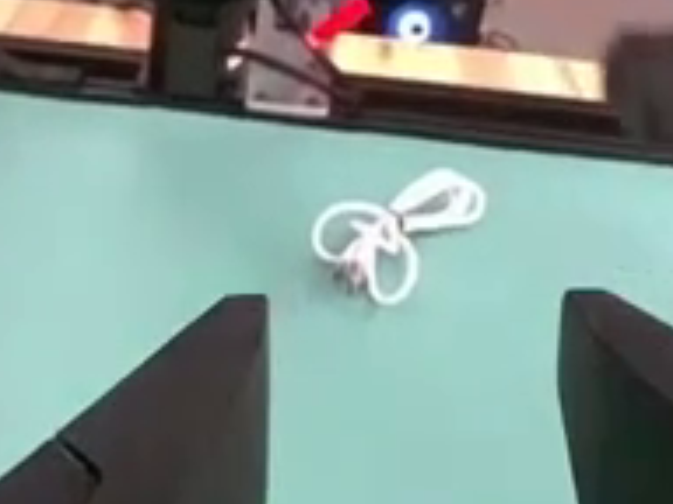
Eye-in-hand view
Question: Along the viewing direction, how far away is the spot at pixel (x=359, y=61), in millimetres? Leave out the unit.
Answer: 742

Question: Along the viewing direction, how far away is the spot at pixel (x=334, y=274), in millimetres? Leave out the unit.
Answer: 565

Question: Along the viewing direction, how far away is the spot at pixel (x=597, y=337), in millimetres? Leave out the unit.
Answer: 99

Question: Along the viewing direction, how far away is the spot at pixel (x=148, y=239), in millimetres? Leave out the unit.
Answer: 571

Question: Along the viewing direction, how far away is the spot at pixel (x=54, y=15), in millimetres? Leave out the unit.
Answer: 766

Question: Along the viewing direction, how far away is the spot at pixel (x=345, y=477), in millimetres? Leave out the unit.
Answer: 452

